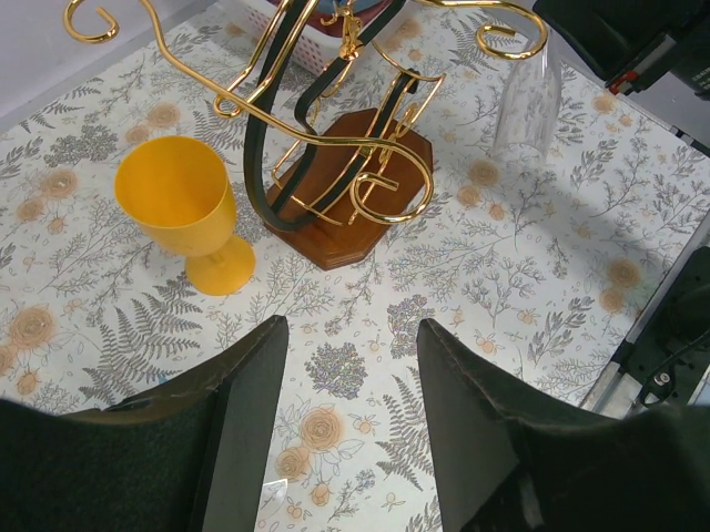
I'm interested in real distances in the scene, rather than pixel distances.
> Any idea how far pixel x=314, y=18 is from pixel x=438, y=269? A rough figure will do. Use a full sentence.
A string stretched from pixel x=314, y=18 to pixel x=438, y=269 would measure 33 centimetres.
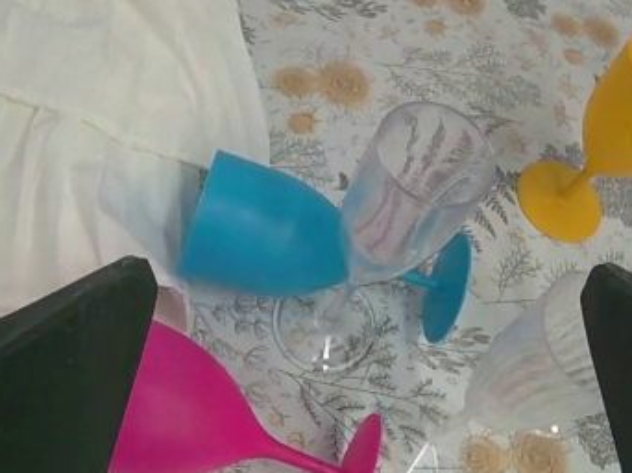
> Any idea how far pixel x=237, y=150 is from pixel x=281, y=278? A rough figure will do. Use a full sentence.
A string stretched from pixel x=237, y=150 to pixel x=281, y=278 would measure 12 centimetres.
